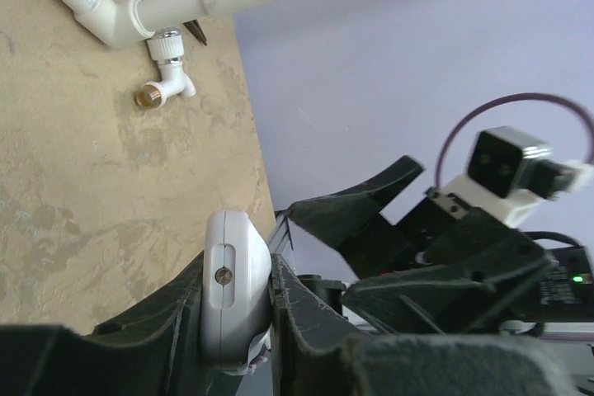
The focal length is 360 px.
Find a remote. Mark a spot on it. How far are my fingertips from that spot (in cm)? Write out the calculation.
Where the fingertips would meet: at (242, 259), depth ≈ 14.8 cm
Remote: at (233, 285), depth ≈ 10.3 cm
Forward = object depth - fingertip depth = 10.3 - 14.8 = -4.5 cm
Right of the fingertips ≈ 0.0 cm
Down from the fingertips ≈ 0.0 cm
Distance = √(forward² + right² + down²) = √((-4.5)² + 0.0² + 0.0²) = 4.5 cm
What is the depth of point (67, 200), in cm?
27.6
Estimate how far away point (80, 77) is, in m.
0.301
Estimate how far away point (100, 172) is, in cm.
31.2
